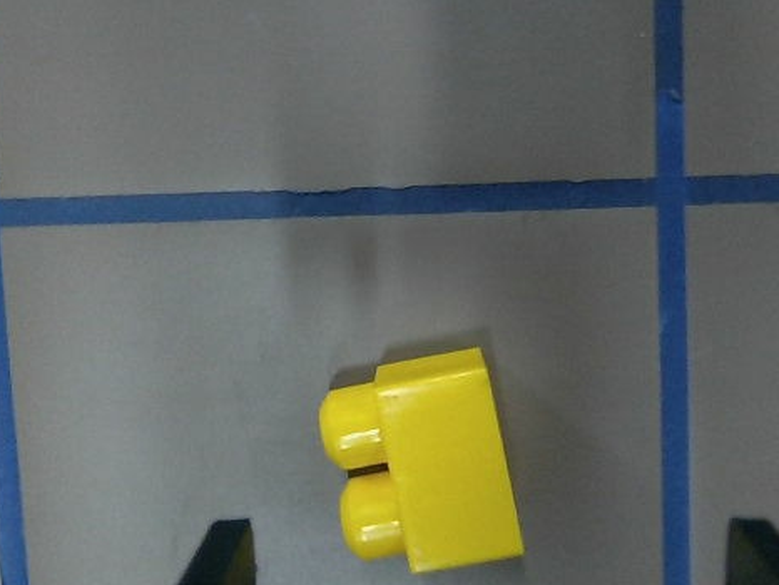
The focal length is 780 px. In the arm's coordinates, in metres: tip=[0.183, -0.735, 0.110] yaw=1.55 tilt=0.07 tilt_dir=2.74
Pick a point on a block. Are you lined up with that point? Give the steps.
Block: pixel (428, 460)
Spot straight below the gripper: (470, 424)
Error right in the image ≈ -0.014 m
Error up in the image ≈ -0.011 m
Image right, in the arm's axes = (cos(yaw), sin(yaw)) = (cos(1.55), sin(1.55)) = (0.021, 1.000)
Image up, in the arm's axes = (-sin(yaw), cos(yaw)) = (-1.000, 0.021)
Move = error right × image right + error up × image up = -0.014 × (0.021, 1.000) + (-0.011) × (-1.000, 0.021) = (0.011, -0.014) m
Goal = tip + move = (0.183, -0.735) + (0.011, -0.014) = (0.194, -0.749) m
Length of the move = √(0.011² + (-0.014)²) = 0.018 m
Lined up (within 0.02 m)? 0.018 < 0.02, so yes
